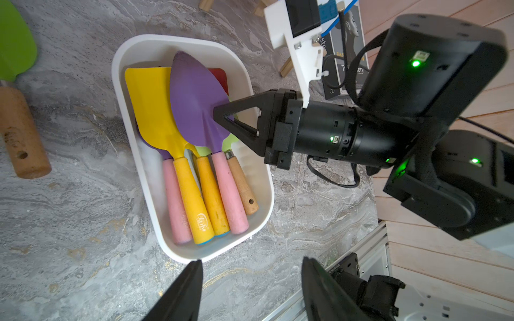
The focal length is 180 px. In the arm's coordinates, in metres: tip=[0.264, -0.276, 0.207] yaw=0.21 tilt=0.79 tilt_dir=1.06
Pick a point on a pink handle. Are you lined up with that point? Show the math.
Pink handle: at (234, 210)
Going straight down, the gripper lands at: (183, 219)
Offset right in the image ≈ 0.058 m
Offset up in the image ≈ 0.009 m
Image right, in the arm's axes = (cos(yaw), sin(yaw)) = (cos(0.21), sin(0.21)) = (0.978, 0.208)
Image up, in the arm's axes = (-sin(yaw), cos(yaw)) = (-0.208, 0.978)
Move = offset right · image right + offset up · image up = 0.058 · (0.978, 0.208) + 0.009 · (-0.208, 0.978) = (0.055, 0.021) m
Goal = tip + move = (0.264, -0.276) + (0.055, 0.021) = (0.319, -0.255) m
Length of the move = √(0.055² + 0.021²) = 0.059 m
Lined up (within 0.02 m)? 0.059 ≥ 0.02, so no
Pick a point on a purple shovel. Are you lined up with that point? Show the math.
Purple shovel: at (197, 91)
Going straight down, the gripper lands at: (183, 219)
Offset right in the image ≈ -0.001 m
Offset up in the image ≈ 0.134 m
Image right, in the arm's axes = (cos(yaw), sin(yaw)) = (cos(0.21), sin(0.21)) = (0.978, 0.208)
Image up, in the arm's axes = (-sin(yaw), cos(yaw)) = (-0.208, 0.978)
Move = offset right · image right + offset up · image up = -0.001 · (0.978, 0.208) + 0.134 · (-0.208, 0.978) = (-0.029, 0.131) m
Goal = tip + move = (0.264, -0.276) + (-0.029, 0.131) = (0.235, -0.145) m
Length of the move = √((-0.029)² + 0.131²) = 0.134 m
Lined up (within 0.02 m)? 0.134 ≥ 0.02, so no
